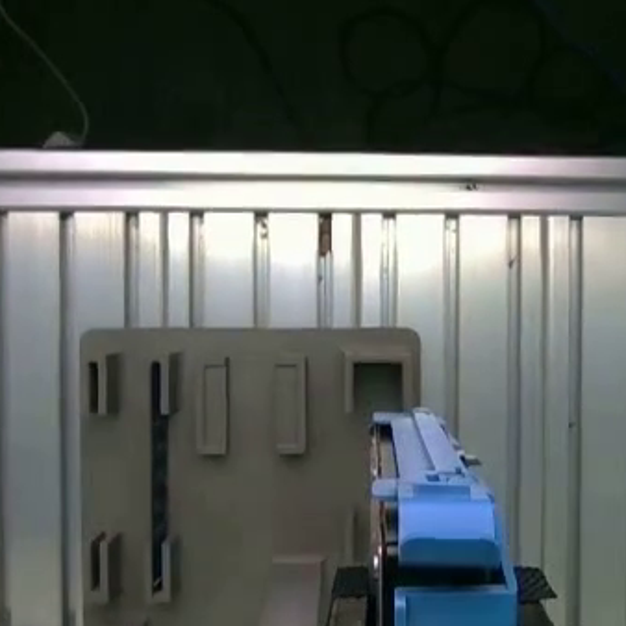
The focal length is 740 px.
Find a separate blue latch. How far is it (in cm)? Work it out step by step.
Pixel: (454, 573)
Opposite edges: (394, 583), (512, 572)
Size in pixels = sqrt((512 - 394)^2 + (583 - 572)^2) = 119 px
True size ≈ 2.1 cm
Depth = focal length * true size / size in pixels = 740 * 2.1 / 119 = 13.1 cm
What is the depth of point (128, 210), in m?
0.457
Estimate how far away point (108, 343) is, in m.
0.445
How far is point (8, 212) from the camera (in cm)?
45.2
